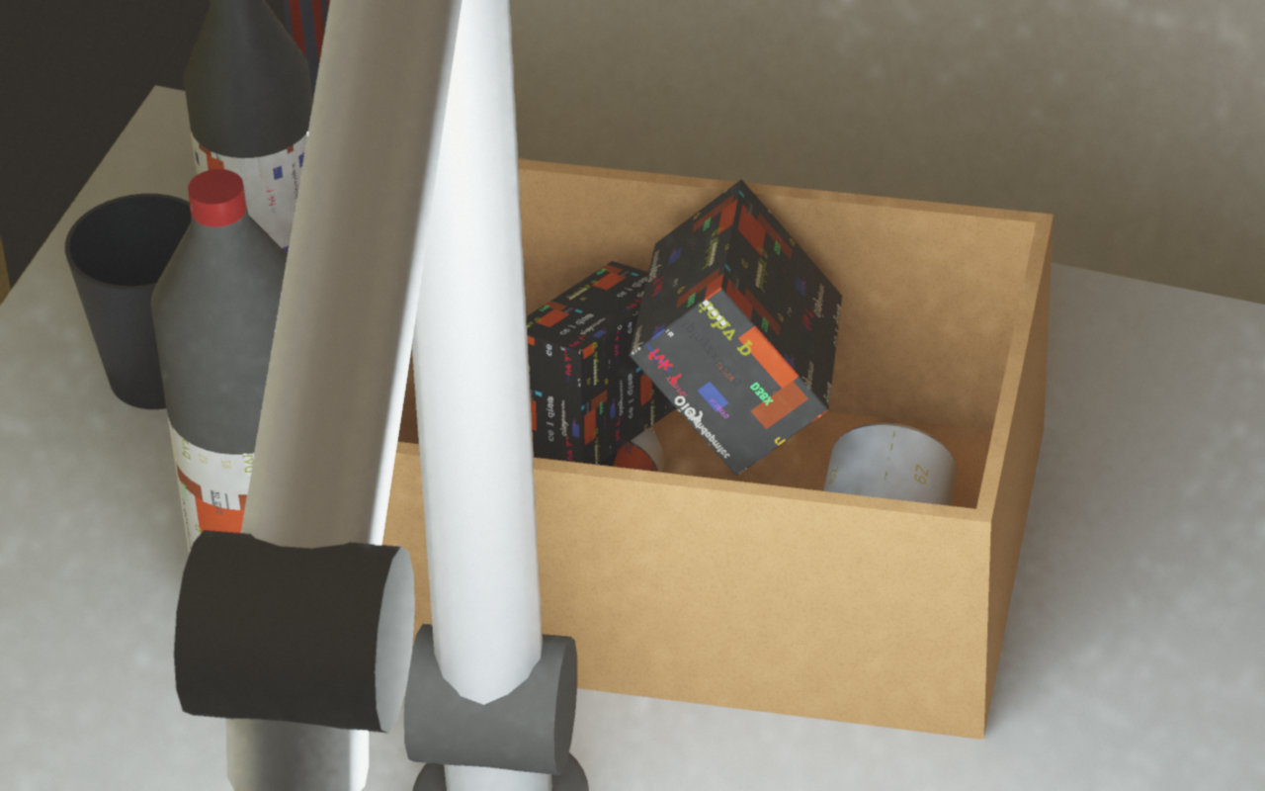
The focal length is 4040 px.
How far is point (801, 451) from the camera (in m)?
2.446
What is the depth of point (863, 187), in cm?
303.7
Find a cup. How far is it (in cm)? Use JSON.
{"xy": [124, 285], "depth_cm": 251.0}
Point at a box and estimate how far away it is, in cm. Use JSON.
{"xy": [590, 370], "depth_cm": 229.9}
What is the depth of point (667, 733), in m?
2.282
